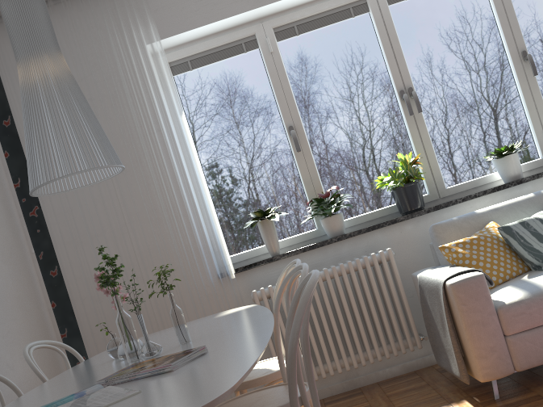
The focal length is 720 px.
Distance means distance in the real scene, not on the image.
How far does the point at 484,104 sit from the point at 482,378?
210 cm

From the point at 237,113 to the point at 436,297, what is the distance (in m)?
1.89

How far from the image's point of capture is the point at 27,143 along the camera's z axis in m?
2.08

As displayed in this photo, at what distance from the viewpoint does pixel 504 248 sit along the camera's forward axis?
386 cm

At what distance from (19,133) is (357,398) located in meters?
2.63

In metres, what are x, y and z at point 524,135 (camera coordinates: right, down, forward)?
(1.64, -0.44, 4.76)

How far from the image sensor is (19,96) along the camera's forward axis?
14.6ft

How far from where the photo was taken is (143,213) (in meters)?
4.41

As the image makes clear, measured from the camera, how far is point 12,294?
3.95 metres

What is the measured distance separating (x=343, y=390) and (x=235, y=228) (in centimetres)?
126

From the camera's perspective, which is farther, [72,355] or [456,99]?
[456,99]

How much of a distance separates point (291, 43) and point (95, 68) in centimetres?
129

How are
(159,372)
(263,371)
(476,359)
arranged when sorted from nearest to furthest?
(159,372)
(263,371)
(476,359)

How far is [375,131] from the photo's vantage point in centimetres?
477

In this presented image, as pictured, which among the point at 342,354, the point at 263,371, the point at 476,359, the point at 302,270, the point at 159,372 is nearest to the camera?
the point at 159,372

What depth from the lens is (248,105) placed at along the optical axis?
15.7ft

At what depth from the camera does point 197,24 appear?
179 inches

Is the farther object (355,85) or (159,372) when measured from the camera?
(355,85)

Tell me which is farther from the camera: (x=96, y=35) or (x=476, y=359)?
(x=96, y=35)

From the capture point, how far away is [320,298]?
4454 millimetres

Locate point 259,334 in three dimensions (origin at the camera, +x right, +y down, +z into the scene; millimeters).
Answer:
(-36, 388, 2099)

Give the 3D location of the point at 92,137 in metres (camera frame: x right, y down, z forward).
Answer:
(-0.52, -0.19, 2.07)

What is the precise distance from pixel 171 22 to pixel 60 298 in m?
1.88
